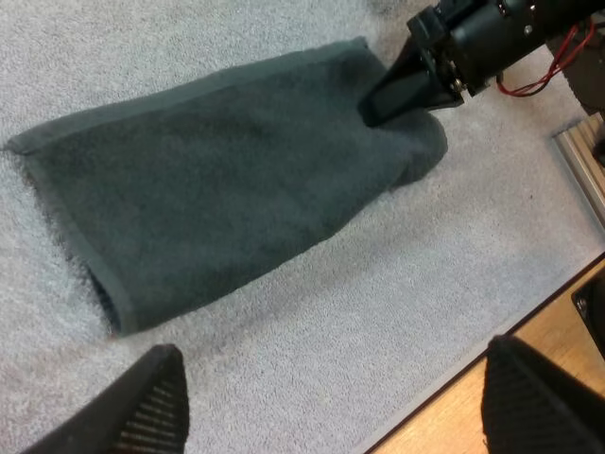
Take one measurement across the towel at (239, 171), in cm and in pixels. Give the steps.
Actual size: about 14.0 cm
Endpoints: (194, 81), (285, 261)
Size in the image = sqrt((285 - 194)^2 + (261 - 81)^2) = 202 px
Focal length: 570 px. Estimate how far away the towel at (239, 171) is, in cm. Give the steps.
Distance from the camera = focal length * actual size / size in the image = 570 * 14.0 / 202 = 39.5 cm
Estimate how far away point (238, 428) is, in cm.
34.6
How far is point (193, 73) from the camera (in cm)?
40.4
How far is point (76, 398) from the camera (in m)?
0.31
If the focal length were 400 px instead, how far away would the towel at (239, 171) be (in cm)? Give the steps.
Distance from the camera = focal length * actual size / size in the image = 400 * 14.0 / 202 = 27.7 cm
